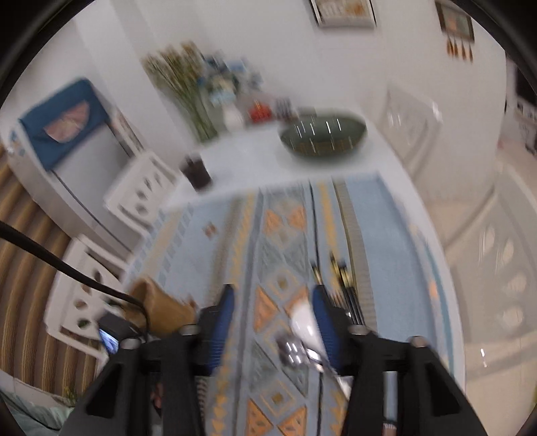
Estimate how far from the lens the dark bowl seen at 331,133 is. Measure in m. Leave out the unit.
Answer: 0.58
What's the depth of the dark cup seen at 194,171 in this frame, in m? Leave out the unit.
Answer: 0.57
Estimate the dark cup seen at 194,171's real width, not how big it looks in the image. Measure in m. Leave out the unit.
Answer: 0.06
